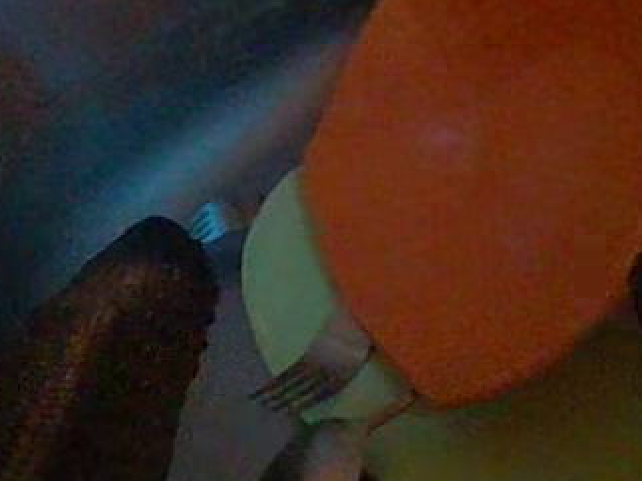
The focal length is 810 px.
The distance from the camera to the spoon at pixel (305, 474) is 31.1cm.
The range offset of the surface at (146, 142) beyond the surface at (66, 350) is 35.8cm.
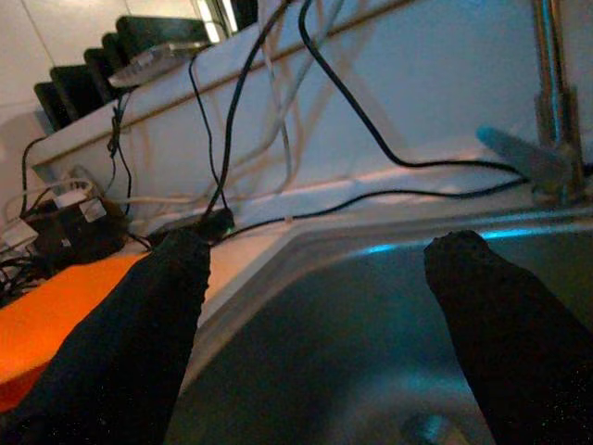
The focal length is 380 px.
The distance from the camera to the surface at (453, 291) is 8.7cm.
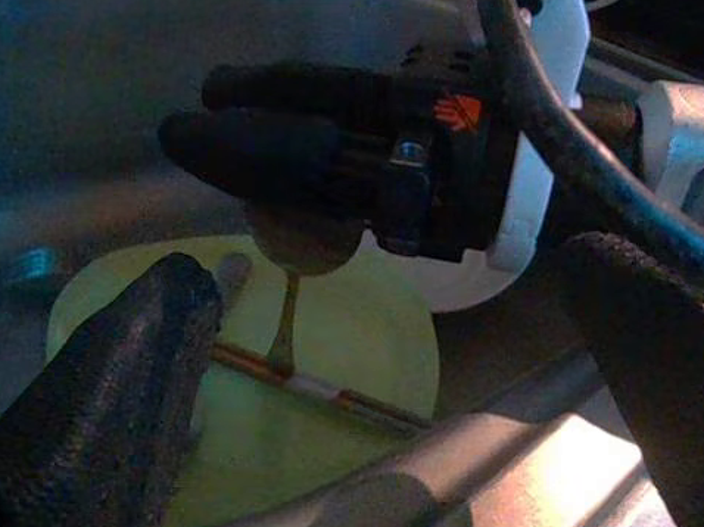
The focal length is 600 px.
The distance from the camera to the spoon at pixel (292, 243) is 18.6cm.
